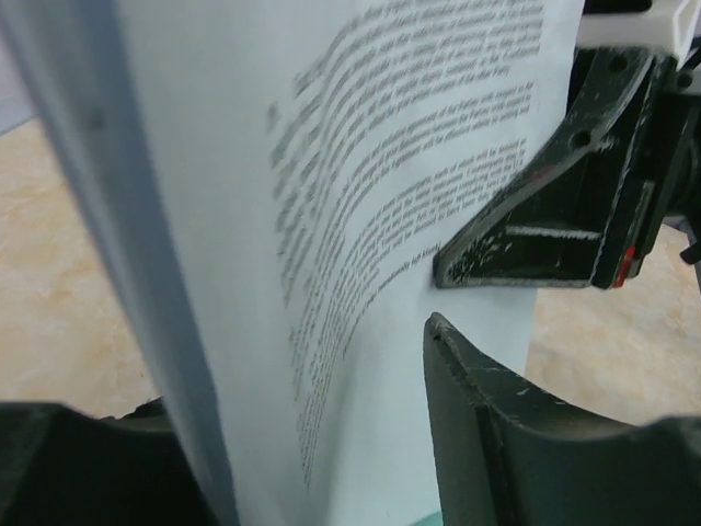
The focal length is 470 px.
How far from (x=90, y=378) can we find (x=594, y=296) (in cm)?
45.7

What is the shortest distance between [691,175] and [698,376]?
12.18 inches

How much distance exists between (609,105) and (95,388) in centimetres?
32.8

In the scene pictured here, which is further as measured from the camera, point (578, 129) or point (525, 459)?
point (578, 129)

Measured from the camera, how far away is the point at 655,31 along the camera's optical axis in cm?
19.3

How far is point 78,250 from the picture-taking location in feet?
1.223

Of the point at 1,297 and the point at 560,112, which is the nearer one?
the point at 560,112

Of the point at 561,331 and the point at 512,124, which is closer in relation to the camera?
the point at 512,124

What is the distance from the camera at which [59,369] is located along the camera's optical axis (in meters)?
0.310

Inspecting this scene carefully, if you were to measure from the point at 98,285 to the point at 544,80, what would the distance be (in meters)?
0.329

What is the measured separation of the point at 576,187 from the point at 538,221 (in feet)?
0.082

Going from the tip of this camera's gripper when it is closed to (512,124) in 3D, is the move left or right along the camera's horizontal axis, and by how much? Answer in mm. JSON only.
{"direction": "right", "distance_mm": 57}

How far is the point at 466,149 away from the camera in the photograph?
0.543 feet

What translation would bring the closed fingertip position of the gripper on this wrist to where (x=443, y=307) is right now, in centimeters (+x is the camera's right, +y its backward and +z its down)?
(3.5, -4.7, -0.1)

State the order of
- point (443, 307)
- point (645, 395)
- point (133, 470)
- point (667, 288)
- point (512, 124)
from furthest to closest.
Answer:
point (667, 288), point (645, 395), point (443, 307), point (512, 124), point (133, 470)

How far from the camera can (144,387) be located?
31.6 centimetres

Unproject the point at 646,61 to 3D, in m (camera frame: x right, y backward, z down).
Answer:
(0.116, -0.180, -0.079)

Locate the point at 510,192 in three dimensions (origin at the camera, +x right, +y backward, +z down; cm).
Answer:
(6.5, -18.9, -2.8)

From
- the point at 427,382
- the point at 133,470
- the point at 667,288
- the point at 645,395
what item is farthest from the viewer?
the point at 667,288

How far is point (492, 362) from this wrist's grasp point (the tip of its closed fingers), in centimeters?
5.6

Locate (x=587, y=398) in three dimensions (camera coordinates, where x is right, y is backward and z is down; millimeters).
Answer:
(202, -395, 115)

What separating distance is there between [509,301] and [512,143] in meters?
0.080

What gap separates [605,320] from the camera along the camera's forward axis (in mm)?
462

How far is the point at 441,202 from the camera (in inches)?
6.68

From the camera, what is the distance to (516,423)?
0.063 metres

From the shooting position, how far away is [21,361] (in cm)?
30.8

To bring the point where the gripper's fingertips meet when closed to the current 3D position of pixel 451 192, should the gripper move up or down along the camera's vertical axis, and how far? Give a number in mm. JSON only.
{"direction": "up", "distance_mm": 45}
